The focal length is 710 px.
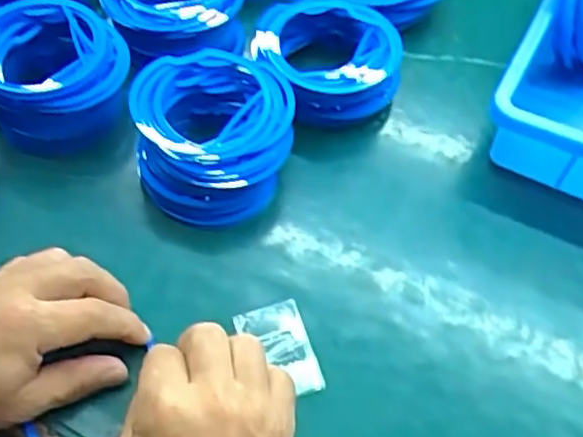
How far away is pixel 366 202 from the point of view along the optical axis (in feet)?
1.632

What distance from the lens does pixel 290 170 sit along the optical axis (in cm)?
50.1

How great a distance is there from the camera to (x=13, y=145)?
50.2 centimetres

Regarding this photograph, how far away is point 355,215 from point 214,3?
0.697ft

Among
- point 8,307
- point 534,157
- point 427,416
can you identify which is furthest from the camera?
point 534,157

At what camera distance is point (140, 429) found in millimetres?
338

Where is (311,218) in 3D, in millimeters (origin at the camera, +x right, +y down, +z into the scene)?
(13, 0, 482)

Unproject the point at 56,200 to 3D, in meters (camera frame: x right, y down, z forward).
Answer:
(-0.164, -0.013, 0.487)

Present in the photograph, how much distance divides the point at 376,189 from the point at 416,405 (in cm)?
15.9

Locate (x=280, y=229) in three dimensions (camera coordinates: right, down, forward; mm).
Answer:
(-8, 7, 474)

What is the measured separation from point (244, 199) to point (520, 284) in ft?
0.605

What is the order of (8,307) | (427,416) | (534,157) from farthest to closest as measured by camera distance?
(534,157) > (427,416) > (8,307)

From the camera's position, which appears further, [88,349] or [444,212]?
[444,212]

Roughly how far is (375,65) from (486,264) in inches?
6.70

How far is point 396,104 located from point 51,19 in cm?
26.7

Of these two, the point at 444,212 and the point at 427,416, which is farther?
the point at 444,212

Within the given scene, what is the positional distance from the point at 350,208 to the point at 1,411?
0.841 feet

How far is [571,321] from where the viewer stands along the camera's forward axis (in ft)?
1.482

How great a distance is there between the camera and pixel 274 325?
1.414ft

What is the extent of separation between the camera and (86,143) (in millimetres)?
497

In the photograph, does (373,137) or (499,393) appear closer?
(499,393)

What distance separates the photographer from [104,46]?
0.500 m

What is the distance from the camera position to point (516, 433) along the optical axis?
40.5 cm
